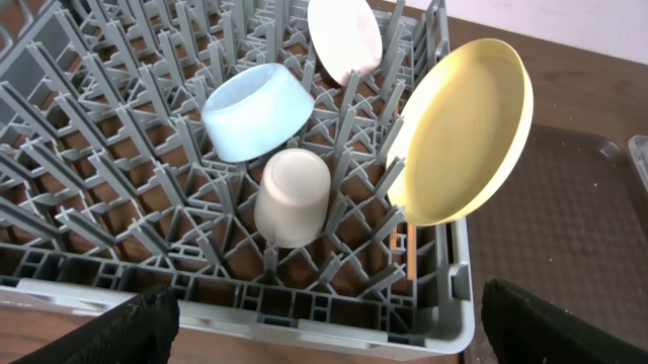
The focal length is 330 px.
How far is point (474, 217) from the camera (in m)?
0.405
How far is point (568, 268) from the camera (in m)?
0.393
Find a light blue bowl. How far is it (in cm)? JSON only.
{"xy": [257, 109], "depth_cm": 29.3}
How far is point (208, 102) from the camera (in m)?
0.333
